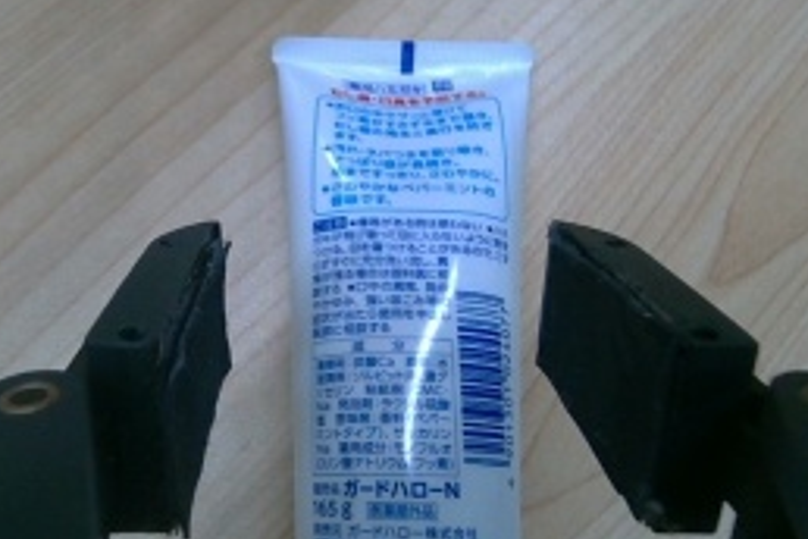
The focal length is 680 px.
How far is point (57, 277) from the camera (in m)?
0.161
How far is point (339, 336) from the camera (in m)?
0.129
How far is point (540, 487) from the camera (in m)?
0.147
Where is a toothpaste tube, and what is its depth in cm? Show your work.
Pixel: (408, 314)
Opposite edges: (299, 324), (518, 324)
Size in the image = 518 - 299 = 219 px
Actual size ≈ 4.3 cm
Depth = focal length × actual size / size in the image = 680 × 4.3 / 219 = 13.4 cm
